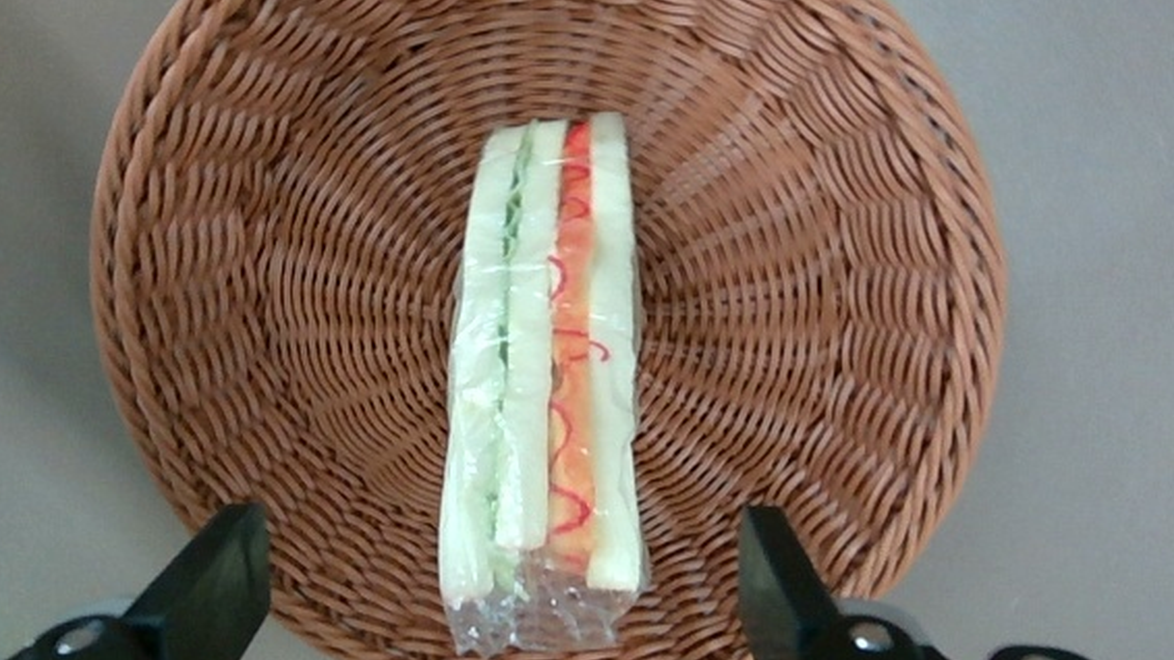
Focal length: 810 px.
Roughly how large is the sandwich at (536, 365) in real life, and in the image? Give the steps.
Actual size: about 15.7 cm
Edge pixels: (530, 123), (545, 650)
Apparent size = sqrt((545 - 530)^2 + (650 - 123)^2) = 527 px
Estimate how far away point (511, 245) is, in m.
0.237
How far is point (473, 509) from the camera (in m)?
0.194
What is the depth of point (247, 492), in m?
0.300
